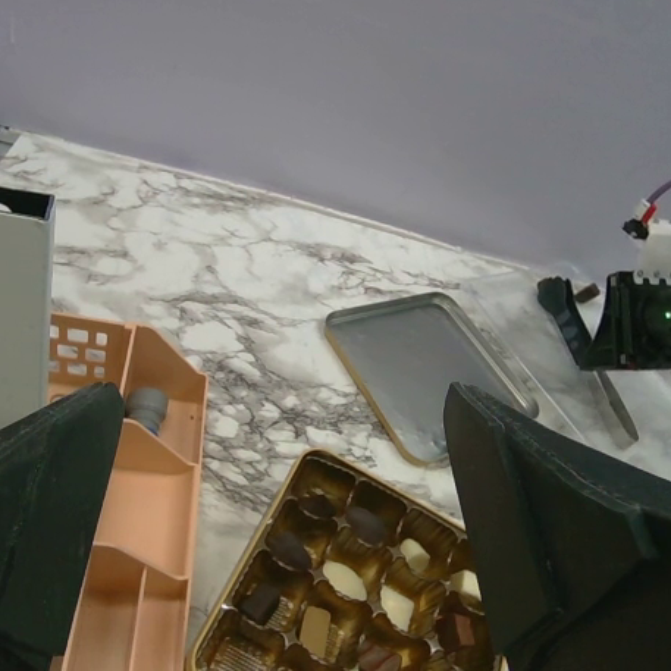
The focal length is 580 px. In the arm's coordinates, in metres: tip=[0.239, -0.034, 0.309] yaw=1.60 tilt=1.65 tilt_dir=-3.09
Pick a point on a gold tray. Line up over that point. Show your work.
Gold tray: at (232, 642)
Where the gripper would land: below the image
Error right in the image ≈ 0.044 m
Error up in the image ≈ 0.023 m
Image right, in the arm's axes = (cos(yaw), sin(yaw)) = (cos(1.60), sin(1.60)) = (-0.029, 1.000)
Image up, in the arm's axes = (-sin(yaw), cos(yaw)) = (-1.000, -0.029)
Move = error right × image right + error up × image up = 0.044 × (-0.029, 1.000) + 0.023 × (-1.000, -0.029) = (-0.024, 0.043) m
Goal = tip + move = (0.239, -0.034) + (-0.024, 0.043) = (0.215, 0.009) m
Length of the move = √((-0.024)² + 0.043²) = 0.049 m
Lined up to begin with (within 0.02 m)? 0.049 ≥ 0.02, so no
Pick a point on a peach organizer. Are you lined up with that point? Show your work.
Peach organizer: at (160, 464)
Where the gripper would land: below the image
Error right in the image ≈ -0.022 m
Error up in the image ≈ 0.128 m
Image right, in the arm's axes = (cos(yaw), sin(yaw)) = (cos(1.60), sin(1.60)) = (-0.029, 1.000)
Image up, in the arm's axes = (-sin(yaw), cos(yaw)) = (-1.000, -0.029)
Move = error right × image right + error up × image up = -0.022 × (-0.029, 1.000) + 0.128 × (-1.000, -0.029) = (-0.127, -0.026) m
Goal = tip + move = (0.239, -0.034) + (-0.127, -0.026) = (0.112, -0.060) m
Length of the move = √((-0.127)² + (-0.026)²) = 0.130 m
Lined up (within 0.02 m)? 0.130 ≥ 0.02, so no
